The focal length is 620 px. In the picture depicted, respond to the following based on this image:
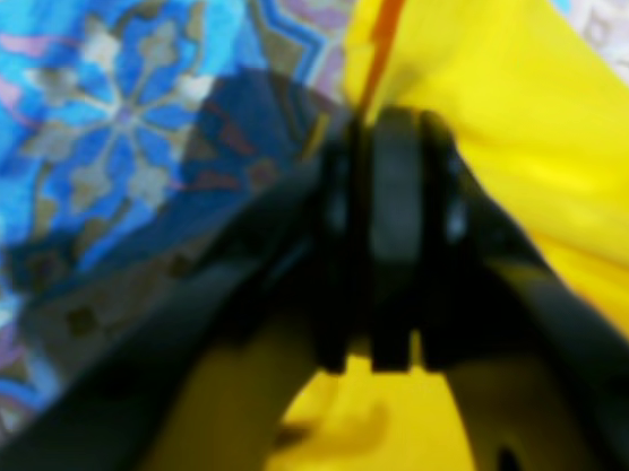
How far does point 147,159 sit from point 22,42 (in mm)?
48

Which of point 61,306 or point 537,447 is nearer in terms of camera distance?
point 537,447

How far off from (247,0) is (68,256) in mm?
95

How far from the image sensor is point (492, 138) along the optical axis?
188 mm

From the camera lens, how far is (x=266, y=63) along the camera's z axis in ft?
0.648

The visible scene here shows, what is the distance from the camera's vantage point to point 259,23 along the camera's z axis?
197mm

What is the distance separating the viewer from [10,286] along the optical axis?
0.186m

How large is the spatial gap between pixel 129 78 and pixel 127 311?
0.070m

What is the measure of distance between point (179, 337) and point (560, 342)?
0.043 m

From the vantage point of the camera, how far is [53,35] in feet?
0.609

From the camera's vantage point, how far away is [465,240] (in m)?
0.088

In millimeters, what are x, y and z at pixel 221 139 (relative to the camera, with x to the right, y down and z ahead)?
(-29, -30, 196)

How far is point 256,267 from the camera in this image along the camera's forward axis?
8.5 centimetres

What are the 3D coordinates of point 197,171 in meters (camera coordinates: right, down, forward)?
(-0.035, -0.020, 0.194)

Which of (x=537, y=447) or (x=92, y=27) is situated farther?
(x=92, y=27)

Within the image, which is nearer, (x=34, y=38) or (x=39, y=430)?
(x=39, y=430)

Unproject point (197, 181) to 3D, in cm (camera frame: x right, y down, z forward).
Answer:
(-3.5, -1.7, 19.5)

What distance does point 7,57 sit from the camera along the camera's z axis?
184 mm

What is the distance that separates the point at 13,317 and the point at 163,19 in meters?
0.097

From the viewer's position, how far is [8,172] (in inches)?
7.28

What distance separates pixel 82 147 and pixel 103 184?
1.2 cm
